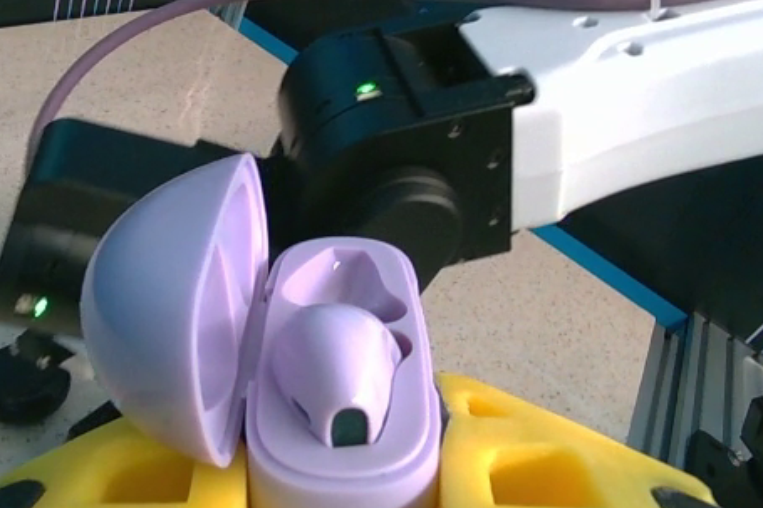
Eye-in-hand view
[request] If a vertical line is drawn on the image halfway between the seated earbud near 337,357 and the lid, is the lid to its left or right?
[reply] left
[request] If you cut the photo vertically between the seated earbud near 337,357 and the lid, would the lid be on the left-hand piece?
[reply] yes
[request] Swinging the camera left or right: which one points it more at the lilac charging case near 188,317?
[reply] left
